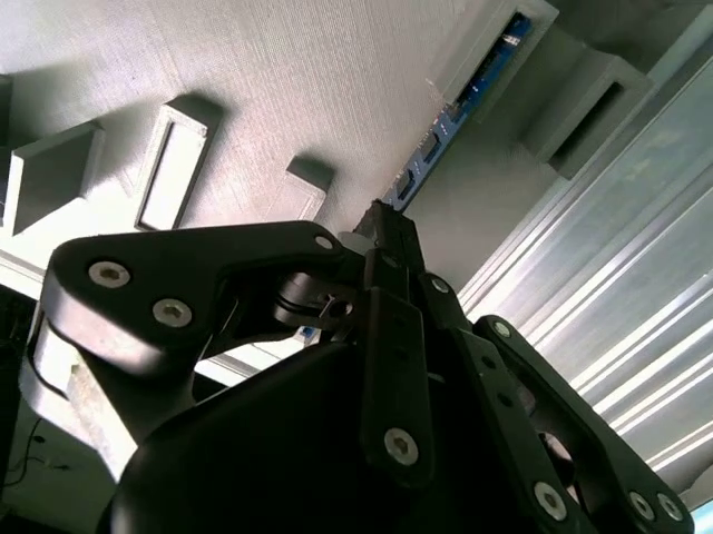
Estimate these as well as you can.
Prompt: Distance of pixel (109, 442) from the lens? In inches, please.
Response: Approximately 2.6 in

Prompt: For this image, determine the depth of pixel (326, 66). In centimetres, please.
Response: Approximately 15.2 cm

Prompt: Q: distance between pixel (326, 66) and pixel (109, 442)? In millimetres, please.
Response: Approximately 131 mm

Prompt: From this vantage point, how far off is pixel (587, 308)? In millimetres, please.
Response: Approximately 203 mm

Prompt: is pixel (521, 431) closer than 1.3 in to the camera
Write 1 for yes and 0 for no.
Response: 0

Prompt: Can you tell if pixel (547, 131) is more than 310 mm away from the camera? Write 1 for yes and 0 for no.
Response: 0

